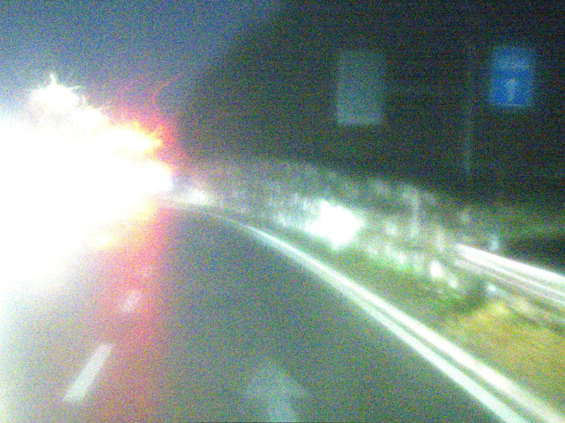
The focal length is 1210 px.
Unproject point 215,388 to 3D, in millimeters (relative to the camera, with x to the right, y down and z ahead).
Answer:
(-490, 1295, 8909)

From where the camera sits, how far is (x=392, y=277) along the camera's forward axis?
58.8 ft

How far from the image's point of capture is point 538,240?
14.8m

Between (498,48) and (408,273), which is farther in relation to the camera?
(408,273)

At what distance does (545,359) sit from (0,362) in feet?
14.5

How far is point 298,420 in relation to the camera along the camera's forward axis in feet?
25.6

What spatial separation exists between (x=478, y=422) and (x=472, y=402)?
68cm

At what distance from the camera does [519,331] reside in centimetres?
977

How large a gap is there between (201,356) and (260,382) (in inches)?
72.3

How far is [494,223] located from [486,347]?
4.96 meters

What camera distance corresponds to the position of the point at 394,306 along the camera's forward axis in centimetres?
1439

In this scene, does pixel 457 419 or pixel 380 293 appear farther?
pixel 380 293

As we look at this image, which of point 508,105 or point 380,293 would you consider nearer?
point 508,105

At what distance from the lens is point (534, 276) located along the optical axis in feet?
43.5

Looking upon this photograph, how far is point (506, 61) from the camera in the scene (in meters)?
13.1

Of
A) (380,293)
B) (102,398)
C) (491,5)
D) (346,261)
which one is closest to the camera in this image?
(102,398)

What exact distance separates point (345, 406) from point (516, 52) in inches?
237

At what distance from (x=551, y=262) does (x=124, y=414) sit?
26.3ft

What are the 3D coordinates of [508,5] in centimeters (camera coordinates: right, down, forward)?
(243, -221, 1304)

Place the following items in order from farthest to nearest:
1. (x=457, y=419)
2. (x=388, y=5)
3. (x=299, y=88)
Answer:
(x=299, y=88), (x=388, y=5), (x=457, y=419)

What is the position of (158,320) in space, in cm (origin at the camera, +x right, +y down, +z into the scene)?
(-142, 123, 1376)

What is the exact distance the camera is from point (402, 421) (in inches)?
313

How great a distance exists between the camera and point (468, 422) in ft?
25.7
